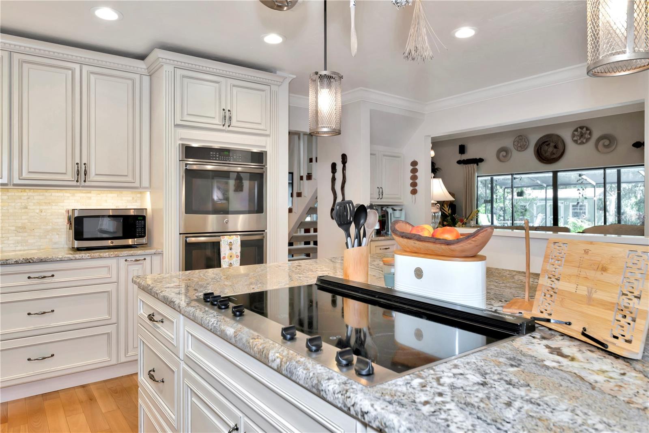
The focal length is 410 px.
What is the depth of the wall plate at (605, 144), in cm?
724.7
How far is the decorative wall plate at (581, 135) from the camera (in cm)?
755.2
